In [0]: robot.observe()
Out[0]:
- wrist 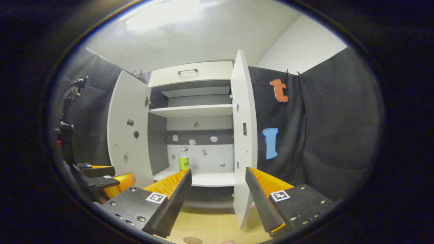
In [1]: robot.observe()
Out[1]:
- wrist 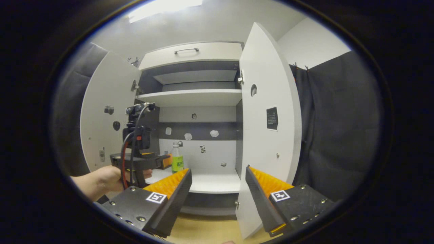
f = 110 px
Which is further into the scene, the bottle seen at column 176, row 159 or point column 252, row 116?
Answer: The bottle seen at column 176, row 159
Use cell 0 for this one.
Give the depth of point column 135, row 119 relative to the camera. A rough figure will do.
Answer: 15 in
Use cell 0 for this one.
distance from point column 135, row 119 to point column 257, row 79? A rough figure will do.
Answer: 40 in
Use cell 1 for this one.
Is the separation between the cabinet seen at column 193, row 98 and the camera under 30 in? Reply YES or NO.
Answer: YES
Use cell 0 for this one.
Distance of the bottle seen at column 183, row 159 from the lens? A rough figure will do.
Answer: 23 in
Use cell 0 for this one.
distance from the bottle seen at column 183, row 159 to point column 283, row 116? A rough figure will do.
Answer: 36 in
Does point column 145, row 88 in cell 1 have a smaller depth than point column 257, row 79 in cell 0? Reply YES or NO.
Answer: YES
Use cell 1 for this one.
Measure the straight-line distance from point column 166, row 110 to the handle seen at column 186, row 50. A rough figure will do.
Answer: 16 in
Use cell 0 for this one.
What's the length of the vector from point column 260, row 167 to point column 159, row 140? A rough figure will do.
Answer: 33 in
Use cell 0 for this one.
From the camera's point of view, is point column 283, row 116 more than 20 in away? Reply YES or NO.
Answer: YES
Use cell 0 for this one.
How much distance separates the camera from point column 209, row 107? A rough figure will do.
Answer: 21 in
